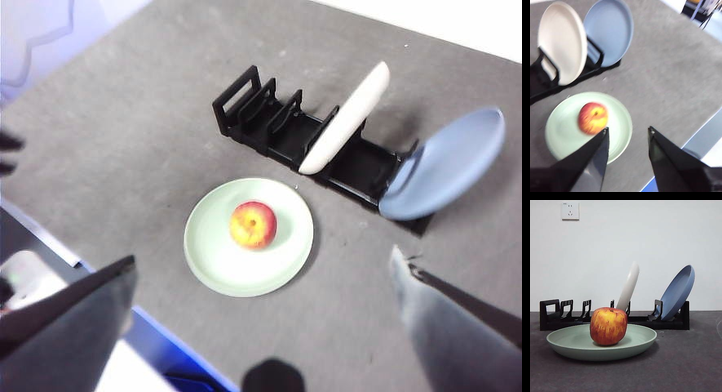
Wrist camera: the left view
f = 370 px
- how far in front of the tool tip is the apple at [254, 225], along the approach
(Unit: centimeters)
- 36.1 centimeters.
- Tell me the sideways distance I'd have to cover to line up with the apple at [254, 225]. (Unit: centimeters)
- 1.8 centimeters left.
